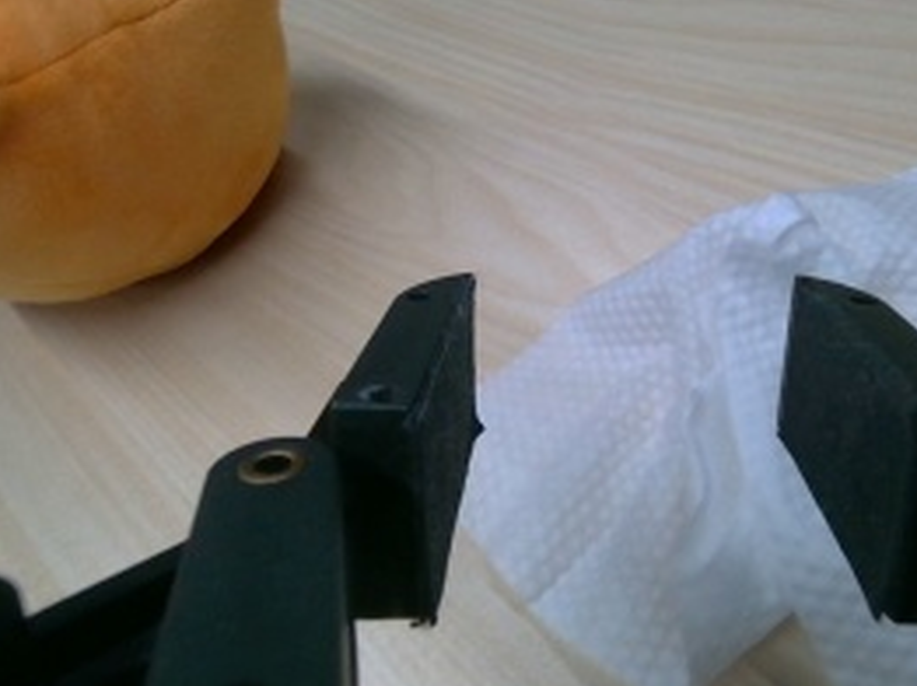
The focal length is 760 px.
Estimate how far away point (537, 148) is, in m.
0.238
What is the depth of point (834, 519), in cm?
8.6
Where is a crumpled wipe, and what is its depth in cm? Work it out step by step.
Position in the image: (726, 414)
Edges: (765, 630), (772, 196)
Size in the image = √((772 − 765)² + (630 − 196)²) = 434 px
Physical size ≈ 7.9 cm
Depth = focal length × physical size ÷ size in the image = 760 × 7.9 ÷ 434 = 13.8 cm
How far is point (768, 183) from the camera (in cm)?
20.6
